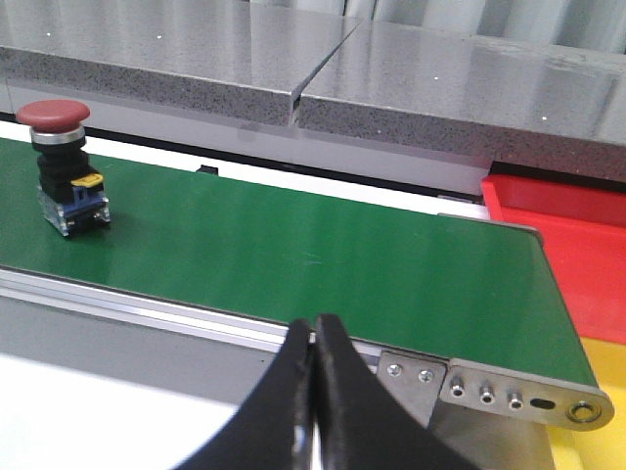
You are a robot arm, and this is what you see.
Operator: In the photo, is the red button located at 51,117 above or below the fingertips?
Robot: Above.
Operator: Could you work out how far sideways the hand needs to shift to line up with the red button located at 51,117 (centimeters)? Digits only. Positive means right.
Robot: -14.1
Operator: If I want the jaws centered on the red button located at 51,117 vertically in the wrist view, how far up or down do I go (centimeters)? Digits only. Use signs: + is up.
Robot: 3.3
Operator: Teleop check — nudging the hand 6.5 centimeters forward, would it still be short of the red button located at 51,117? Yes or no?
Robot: Yes.
